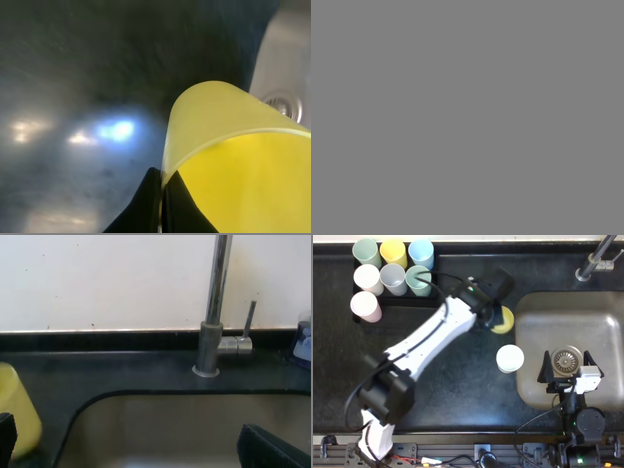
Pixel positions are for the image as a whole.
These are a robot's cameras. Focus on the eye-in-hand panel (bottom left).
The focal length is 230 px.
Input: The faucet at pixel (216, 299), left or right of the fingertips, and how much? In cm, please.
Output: Approximately 14.1 cm to the right.
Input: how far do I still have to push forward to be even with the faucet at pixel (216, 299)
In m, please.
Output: Looks like 0.303 m.
